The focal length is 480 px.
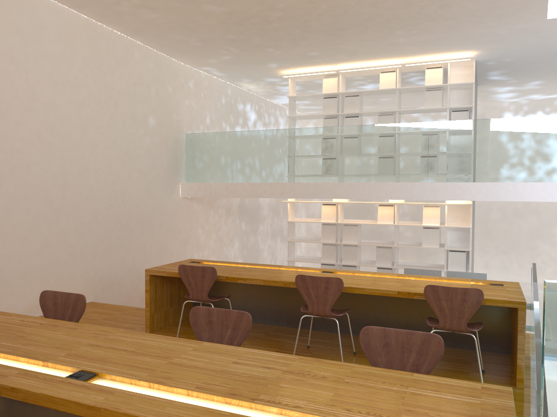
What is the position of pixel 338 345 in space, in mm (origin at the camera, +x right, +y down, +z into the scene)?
(525, 1195, 4213)

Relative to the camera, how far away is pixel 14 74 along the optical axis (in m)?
4.80

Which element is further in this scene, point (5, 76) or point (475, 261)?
point (475, 261)

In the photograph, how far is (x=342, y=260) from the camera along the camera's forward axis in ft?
25.5

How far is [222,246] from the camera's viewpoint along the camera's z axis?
8688 millimetres

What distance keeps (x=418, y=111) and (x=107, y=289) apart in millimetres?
5090

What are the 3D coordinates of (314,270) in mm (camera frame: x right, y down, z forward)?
(333, 578, 4513)

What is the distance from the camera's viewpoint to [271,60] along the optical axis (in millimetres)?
7239

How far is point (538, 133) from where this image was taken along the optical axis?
561cm

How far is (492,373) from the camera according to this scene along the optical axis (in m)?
3.57

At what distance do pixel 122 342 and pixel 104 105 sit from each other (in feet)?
14.1

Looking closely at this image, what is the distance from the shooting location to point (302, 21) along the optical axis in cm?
574

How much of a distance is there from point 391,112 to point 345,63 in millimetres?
1029

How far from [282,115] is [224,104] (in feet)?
8.74

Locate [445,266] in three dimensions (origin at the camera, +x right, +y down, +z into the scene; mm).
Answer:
(2462, 853, 7099)

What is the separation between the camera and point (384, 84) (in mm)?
7423

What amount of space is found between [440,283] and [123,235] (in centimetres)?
410

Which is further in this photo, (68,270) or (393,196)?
(393,196)

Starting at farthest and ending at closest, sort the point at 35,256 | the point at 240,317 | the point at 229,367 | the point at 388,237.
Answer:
the point at 388,237
the point at 35,256
the point at 240,317
the point at 229,367

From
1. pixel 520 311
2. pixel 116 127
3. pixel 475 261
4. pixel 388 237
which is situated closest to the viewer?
pixel 520 311

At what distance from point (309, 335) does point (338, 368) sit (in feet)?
6.96

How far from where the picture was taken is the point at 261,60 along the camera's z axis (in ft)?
23.8

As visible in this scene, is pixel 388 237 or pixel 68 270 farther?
pixel 388 237
